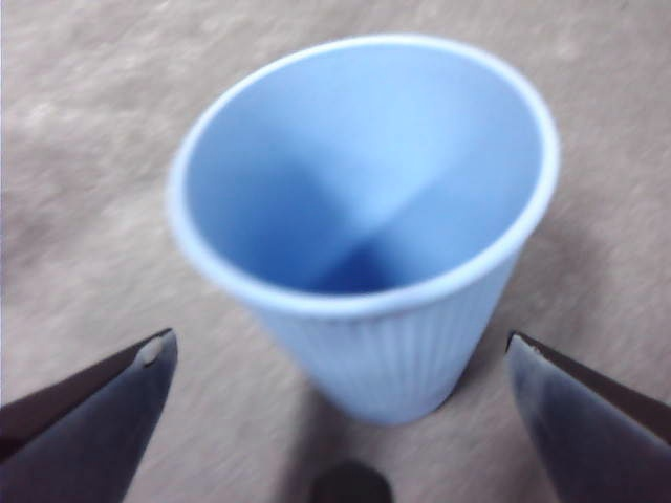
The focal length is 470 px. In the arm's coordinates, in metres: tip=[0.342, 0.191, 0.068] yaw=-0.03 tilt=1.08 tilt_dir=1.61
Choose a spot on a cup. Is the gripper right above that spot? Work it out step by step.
Cup: pixel (362, 189)
Going straight down, the gripper lands at: (358, 407)
Offset right in the image ≈ 0.007 m
Offset up in the image ≈ 0.055 m
Image right, in the arm's axes = (cos(yaw), sin(yaw)) = (cos(-0.03), sin(-0.03)) = (1.000, -0.030)
Image up, in the arm's axes = (-sin(yaw), cos(yaw)) = (0.030, 1.000)
Move = offset right × image right + offset up × image up = 0.007 × (1.000, -0.030) + 0.055 × (0.030, 1.000) = (0.009, 0.055) m
New position = tip + move = (0.342, 0.191) + (0.009, 0.055) = (0.351, 0.246) m
Distance to move = √(0.009² + 0.055²) = 0.056 m
Lined up (within 0.02 m)? 0.056 ≥ 0.02, so no
